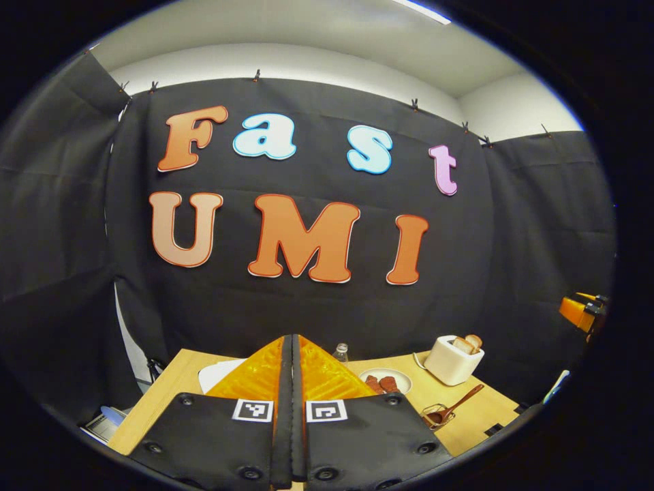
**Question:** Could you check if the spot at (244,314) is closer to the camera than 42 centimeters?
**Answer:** No.

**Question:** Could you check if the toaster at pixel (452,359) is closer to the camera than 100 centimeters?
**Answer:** Yes.

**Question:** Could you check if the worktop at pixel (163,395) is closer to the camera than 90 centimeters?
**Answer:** Yes.

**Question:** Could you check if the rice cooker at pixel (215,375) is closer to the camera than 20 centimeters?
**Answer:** No.

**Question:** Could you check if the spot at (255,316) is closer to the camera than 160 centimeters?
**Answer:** Yes.

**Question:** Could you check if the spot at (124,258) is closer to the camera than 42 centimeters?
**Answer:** No.

